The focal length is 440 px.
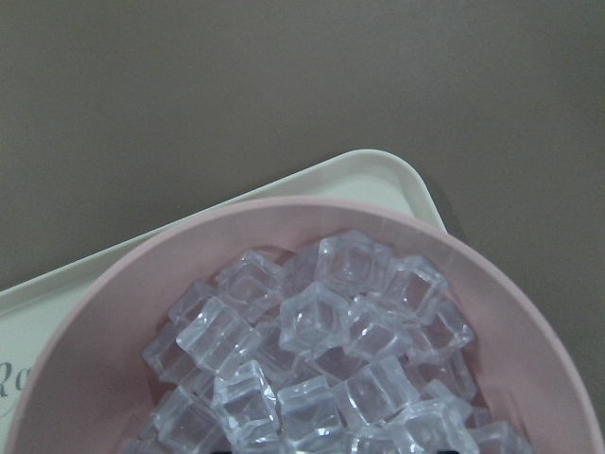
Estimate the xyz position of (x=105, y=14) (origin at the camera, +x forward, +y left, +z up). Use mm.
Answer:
(278, 125, 136)

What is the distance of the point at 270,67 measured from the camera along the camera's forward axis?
271 mm

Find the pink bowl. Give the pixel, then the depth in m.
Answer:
(113, 312), 0.169 m

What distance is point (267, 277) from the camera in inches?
7.72

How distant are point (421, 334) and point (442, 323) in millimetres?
11

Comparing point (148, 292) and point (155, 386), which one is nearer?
point (148, 292)

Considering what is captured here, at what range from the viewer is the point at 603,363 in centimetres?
24.2

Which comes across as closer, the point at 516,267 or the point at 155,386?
the point at 155,386

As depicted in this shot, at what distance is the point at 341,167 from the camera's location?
256 mm

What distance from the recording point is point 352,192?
25.7cm

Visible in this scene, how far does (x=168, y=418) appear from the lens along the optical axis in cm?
18.8

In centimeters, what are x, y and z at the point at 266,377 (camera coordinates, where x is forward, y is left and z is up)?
(18.1, 1.5, -6.1)

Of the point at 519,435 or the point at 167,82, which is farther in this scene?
the point at 167,82

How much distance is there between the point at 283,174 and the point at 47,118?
149 mm

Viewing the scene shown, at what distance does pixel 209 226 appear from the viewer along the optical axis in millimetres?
162

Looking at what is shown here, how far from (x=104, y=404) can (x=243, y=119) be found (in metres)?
0.169

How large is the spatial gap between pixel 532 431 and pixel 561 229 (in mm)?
127

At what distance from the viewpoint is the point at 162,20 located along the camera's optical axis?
277mm
